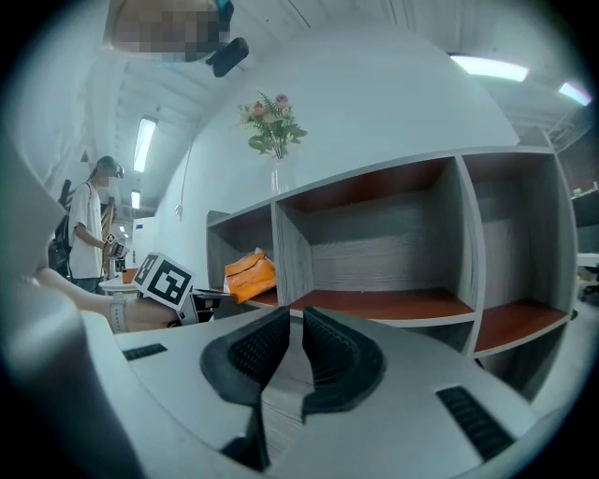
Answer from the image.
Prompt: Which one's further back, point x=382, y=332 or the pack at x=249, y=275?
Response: the pack at x=249, y=275

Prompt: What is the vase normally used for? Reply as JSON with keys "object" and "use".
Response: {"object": "vase", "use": "holding and displaying flowers"}

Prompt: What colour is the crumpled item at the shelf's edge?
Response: Bright orange

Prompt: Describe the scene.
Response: A grey wood-look shelf unit with reddish-brown shelf surfaces stands against a white wall, with a vase of flowers on top and an orange item at its left side. Black gripper fingers are in the foreground, and another device with a black-and-white marker cube is on the left. A person in a cap and white T-shirt stands in the background under bright ceiling lights.

